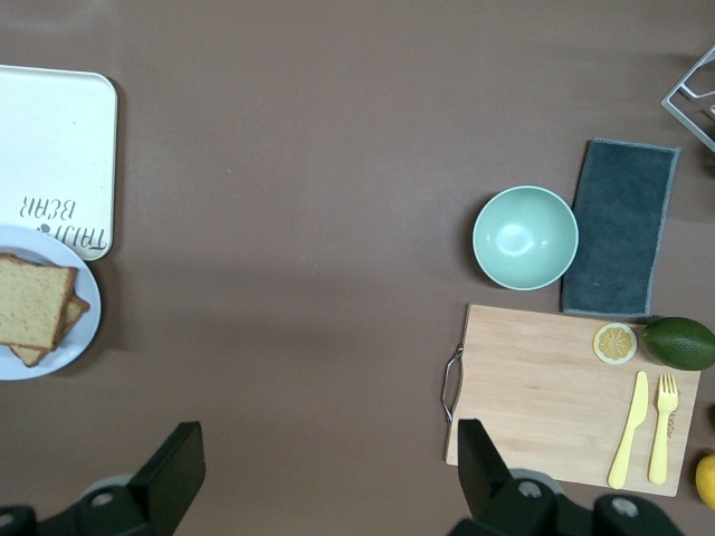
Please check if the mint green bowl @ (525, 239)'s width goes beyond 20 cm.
No
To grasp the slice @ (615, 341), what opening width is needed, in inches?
It's about 2.3 in across.
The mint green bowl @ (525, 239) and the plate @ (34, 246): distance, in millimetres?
Around 711 mm.
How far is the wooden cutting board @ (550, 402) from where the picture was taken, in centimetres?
The depth is 60.6 cm.
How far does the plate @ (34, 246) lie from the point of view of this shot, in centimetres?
Looks like 63.4 cm.
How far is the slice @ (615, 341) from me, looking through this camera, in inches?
Roughly 23.3 in.
